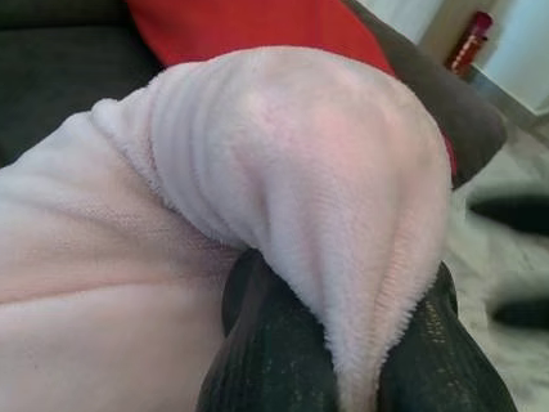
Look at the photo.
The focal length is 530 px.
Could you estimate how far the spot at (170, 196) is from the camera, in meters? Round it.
0.11 m.
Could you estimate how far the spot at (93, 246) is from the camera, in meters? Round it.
0.11 m.
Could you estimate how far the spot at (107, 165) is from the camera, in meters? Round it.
0.12 m.
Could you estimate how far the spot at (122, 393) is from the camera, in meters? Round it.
0.09 m.
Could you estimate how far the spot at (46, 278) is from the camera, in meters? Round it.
0.11 m.
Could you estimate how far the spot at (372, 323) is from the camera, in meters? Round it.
0.06 m.
